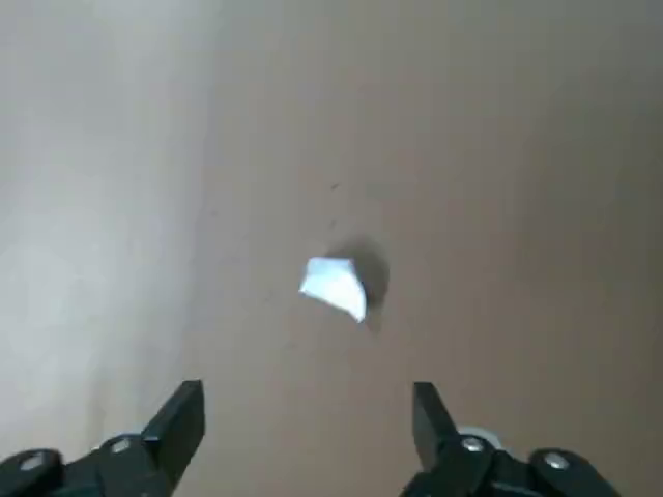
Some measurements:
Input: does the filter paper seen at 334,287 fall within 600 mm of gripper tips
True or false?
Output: True
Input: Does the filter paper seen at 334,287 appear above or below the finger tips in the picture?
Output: Above
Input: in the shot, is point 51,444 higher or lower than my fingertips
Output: Lower
